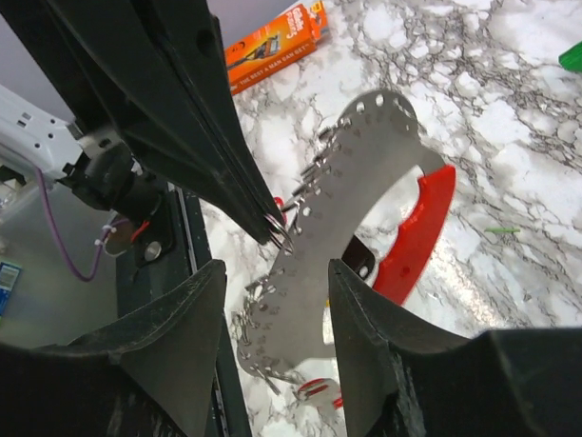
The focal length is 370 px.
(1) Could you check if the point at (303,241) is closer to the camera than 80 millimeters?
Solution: no
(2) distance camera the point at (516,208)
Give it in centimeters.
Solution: 33.4
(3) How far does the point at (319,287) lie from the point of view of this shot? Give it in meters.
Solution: 0.169
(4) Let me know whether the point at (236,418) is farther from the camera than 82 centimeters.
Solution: no
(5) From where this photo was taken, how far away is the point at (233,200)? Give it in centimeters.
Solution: 15.2
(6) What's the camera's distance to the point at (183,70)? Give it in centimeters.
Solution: 13.1
